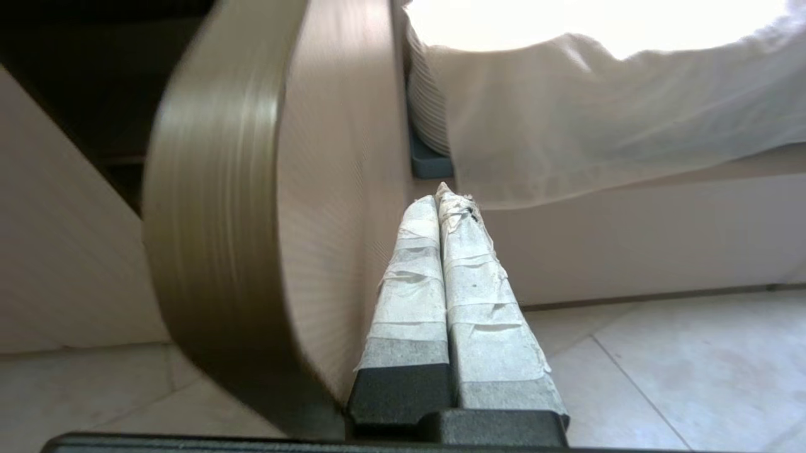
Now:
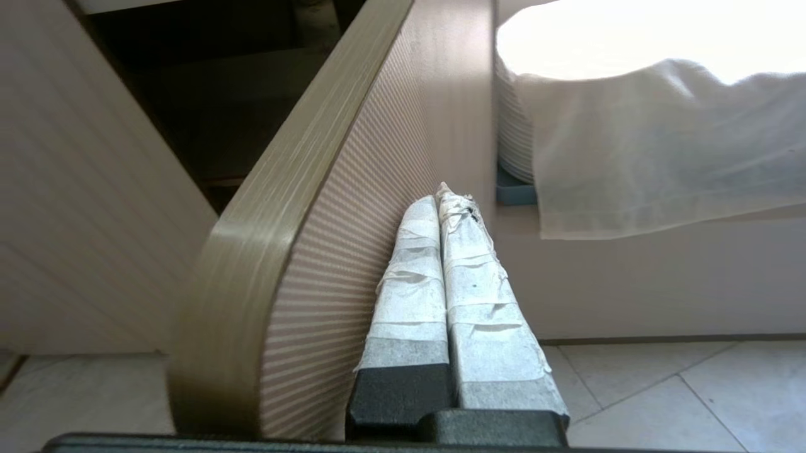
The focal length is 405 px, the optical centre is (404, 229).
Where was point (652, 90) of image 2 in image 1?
[554, 64]
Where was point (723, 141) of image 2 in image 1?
[618, 113]
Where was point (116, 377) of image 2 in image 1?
[16, 380]
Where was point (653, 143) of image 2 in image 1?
[557, 115]
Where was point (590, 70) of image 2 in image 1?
[496, 42]
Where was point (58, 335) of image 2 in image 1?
out of view
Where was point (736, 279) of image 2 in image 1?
[636, 244]
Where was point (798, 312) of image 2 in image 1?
[687, 272]
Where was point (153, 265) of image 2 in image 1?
[47, 252]
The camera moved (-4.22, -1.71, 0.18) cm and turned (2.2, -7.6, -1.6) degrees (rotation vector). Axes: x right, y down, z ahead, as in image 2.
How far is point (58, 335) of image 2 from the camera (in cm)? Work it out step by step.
In image 1: out of view, so can't triangulate
Estimated depth ≈ 98.7 cm
